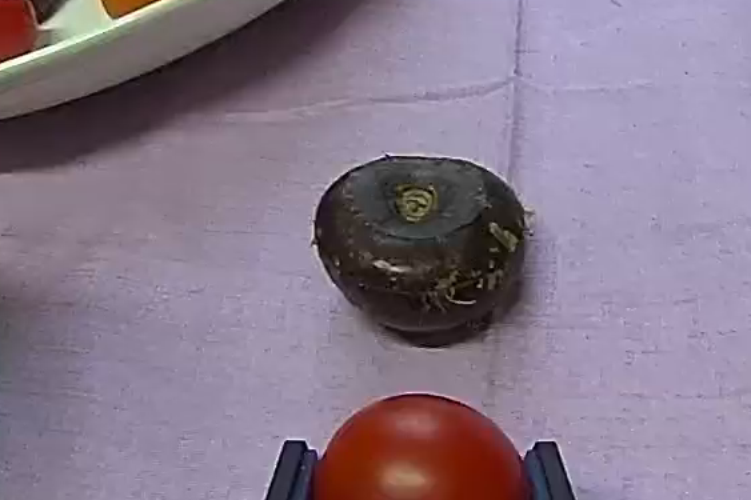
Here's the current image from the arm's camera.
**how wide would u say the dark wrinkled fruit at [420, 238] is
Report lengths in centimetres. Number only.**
4.1

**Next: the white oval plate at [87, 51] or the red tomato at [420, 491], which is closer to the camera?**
red tomato

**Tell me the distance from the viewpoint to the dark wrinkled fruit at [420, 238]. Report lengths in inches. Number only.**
6.1

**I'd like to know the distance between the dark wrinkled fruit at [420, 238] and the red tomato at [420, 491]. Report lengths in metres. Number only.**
0.062

